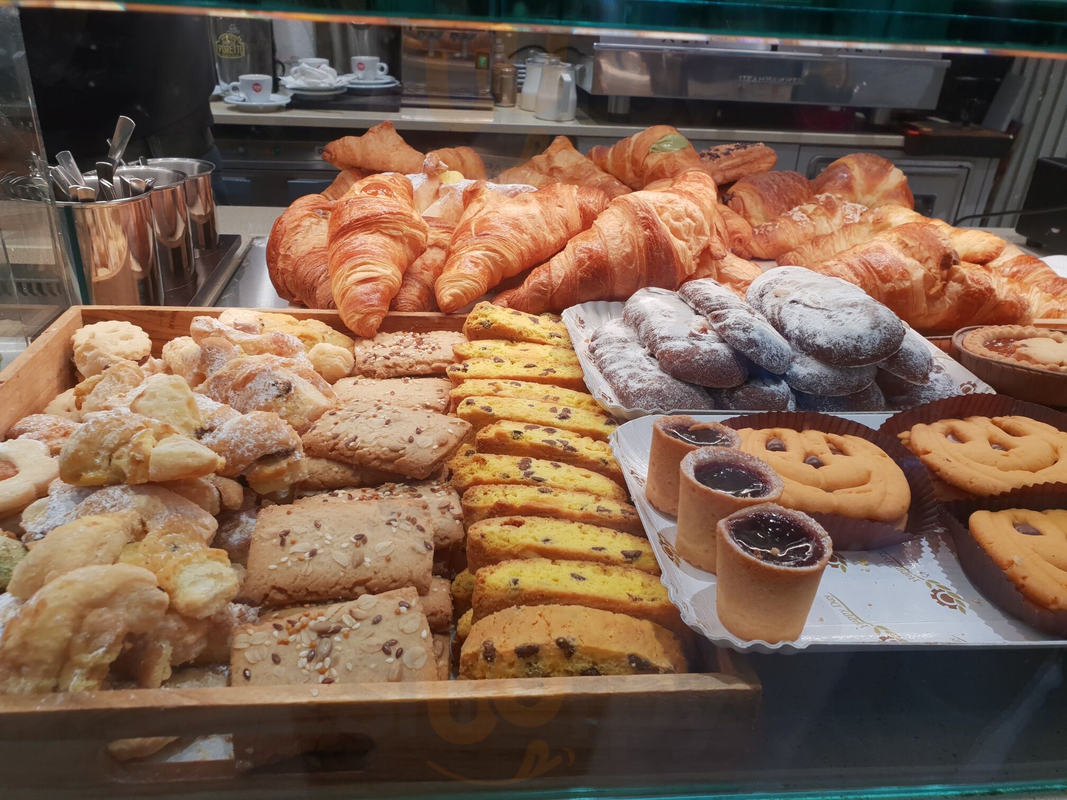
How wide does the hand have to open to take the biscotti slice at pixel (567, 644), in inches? Something like 1.1 in.
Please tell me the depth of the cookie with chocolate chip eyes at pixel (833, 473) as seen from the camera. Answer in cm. That's 43.3 cm.
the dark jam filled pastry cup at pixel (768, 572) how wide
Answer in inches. 2.1 in wide.
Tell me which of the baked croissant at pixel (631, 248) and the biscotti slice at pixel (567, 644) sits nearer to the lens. The closer one is the biscotti slice.
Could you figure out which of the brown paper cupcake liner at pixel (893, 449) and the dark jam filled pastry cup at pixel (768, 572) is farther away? The brown paper cupcake liner is farther.
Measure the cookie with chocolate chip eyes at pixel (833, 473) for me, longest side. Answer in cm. It's 9.0 cm long.
